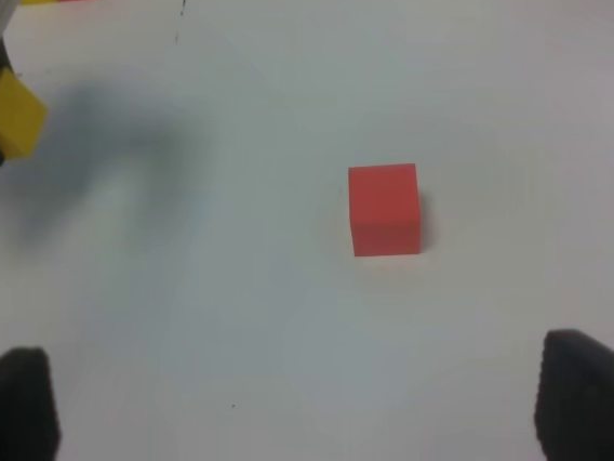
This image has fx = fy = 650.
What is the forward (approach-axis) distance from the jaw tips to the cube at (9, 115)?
22.4 cm
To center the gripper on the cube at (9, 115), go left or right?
left
